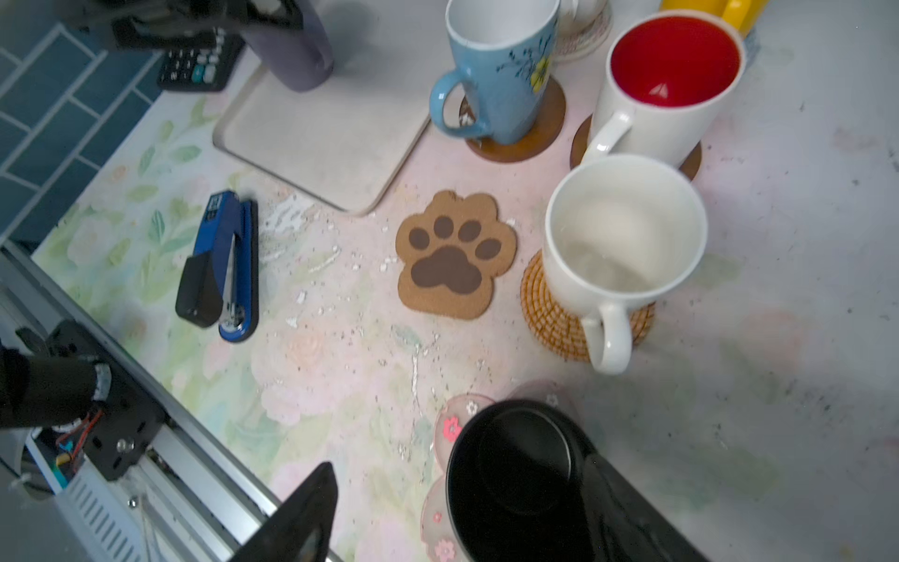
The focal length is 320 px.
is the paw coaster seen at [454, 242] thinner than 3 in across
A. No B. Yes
A

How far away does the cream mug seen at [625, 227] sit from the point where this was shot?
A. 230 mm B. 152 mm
A

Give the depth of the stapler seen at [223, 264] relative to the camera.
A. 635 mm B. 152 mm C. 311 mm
C

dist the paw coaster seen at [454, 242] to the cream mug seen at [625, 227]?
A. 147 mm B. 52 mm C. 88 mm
A

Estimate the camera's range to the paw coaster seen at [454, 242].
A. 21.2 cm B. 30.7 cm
B

